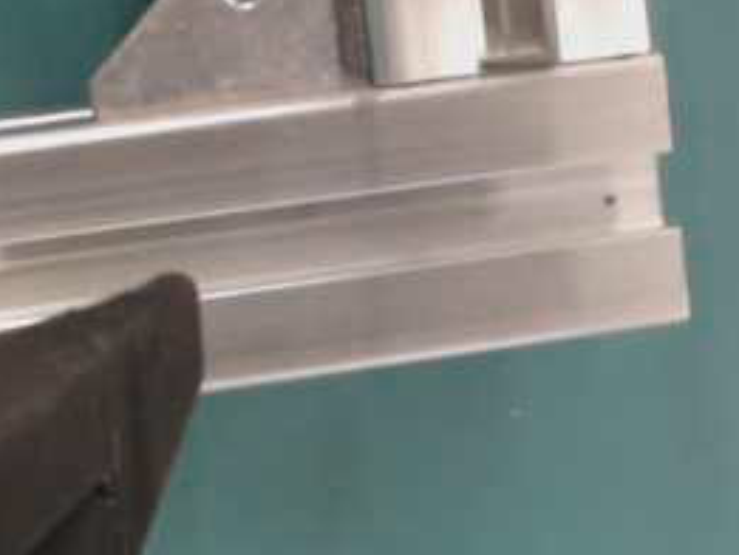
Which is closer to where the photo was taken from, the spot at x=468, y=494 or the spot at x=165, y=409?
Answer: The spot at x=165, y=409.
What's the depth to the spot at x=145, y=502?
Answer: 15.4 centimeters.
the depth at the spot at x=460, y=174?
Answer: 18.9 centimeters.
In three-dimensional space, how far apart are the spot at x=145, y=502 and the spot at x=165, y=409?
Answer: 0.9 centimeters.
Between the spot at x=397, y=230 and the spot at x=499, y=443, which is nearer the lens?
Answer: The spot at x=397, y=230.
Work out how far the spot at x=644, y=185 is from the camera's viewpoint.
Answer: 19.6 centimeters.
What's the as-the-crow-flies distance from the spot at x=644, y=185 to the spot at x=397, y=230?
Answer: 2.8 centimeters.
